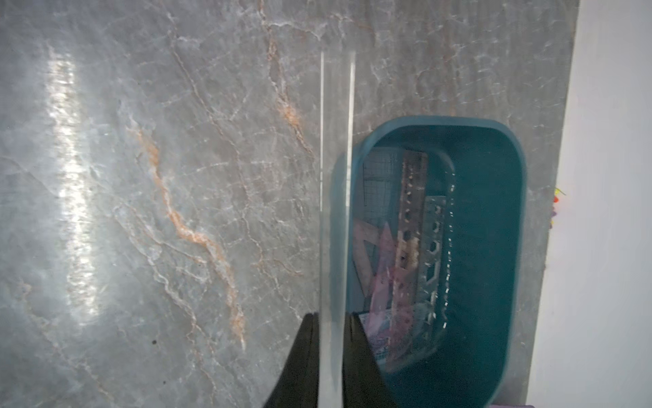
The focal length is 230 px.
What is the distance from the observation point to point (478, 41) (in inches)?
9.27

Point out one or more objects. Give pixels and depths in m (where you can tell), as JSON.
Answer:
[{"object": "grey marbled desk", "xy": [141, 176], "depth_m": 0.156}, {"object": "purple triangle", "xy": [382, 278], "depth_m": 0.226}, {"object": "storage box", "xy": [515, 198], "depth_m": 0.186}, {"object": "pinkish-brown triangle", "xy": [363, 248], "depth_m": 0.216}, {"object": "greyish stencil ruler", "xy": [431, 248], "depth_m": 0.243}, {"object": "clear ruler", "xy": [335, 176]}]

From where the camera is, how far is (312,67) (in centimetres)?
18.4

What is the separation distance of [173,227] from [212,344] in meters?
0.094

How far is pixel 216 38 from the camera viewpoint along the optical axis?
0.160m

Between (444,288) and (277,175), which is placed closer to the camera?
(277,175)

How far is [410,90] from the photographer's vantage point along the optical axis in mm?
216

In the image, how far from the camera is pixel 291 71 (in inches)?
7.05

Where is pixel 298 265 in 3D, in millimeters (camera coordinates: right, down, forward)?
(-24, 54, 201)

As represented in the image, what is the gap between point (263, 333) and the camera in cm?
19.8

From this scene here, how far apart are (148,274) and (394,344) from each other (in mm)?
234

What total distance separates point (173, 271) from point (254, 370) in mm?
107

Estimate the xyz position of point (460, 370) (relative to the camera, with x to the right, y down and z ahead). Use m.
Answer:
(0.133, 0.158, 0.226)

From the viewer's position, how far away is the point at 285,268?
0.197 meters

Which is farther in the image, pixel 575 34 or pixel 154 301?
pixel 575 34

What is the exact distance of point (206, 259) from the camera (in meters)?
0.176

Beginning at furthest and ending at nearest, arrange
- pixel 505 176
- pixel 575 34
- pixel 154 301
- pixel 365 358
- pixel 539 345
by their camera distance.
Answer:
pixel 539 345 → pixel 575 34 → pixel 505 176 → pixel 154 301 → pixel 365 358

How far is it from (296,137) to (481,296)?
0.213m
